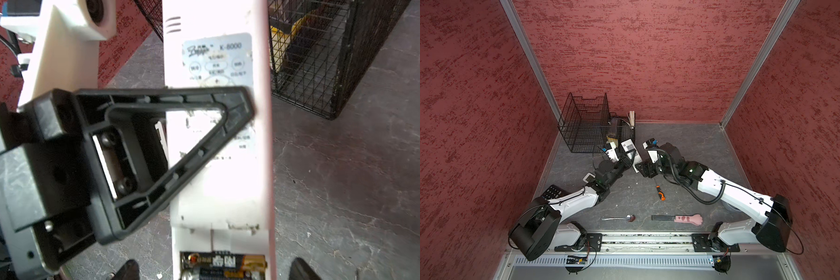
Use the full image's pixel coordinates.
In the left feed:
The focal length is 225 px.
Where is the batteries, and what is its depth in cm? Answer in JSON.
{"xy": [223, 273], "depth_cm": 11.5}
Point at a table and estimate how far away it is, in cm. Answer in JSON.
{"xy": [414, 175], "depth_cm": 27.4}
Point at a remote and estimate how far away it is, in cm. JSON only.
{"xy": [220, 200], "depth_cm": 11.1}
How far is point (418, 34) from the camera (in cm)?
34.4
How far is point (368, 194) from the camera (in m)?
0.281
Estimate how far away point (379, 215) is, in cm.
27.0
